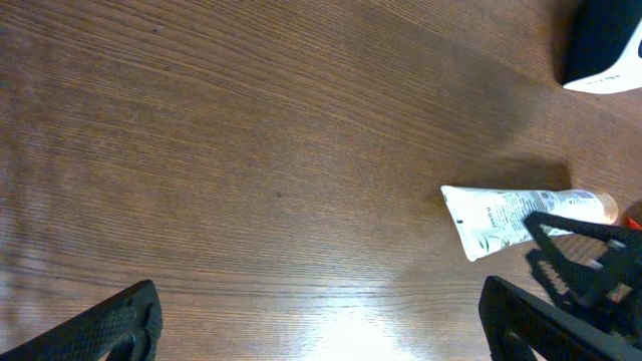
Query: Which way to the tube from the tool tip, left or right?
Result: Right
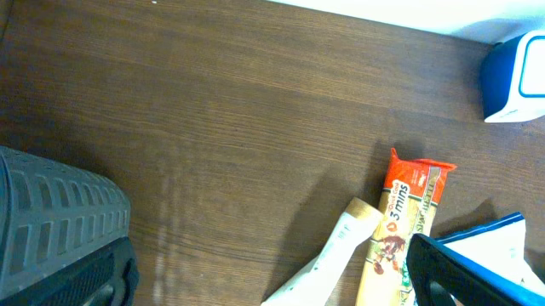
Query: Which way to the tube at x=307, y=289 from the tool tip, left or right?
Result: Right
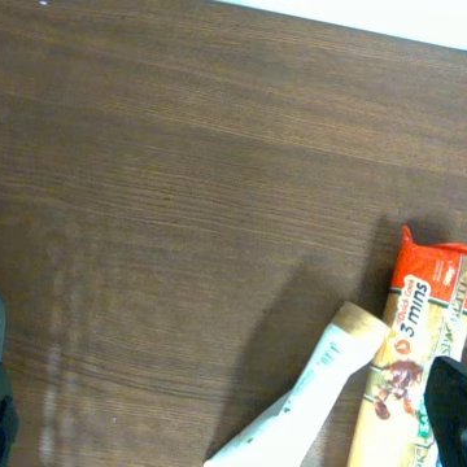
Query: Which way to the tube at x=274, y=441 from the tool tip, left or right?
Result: Right
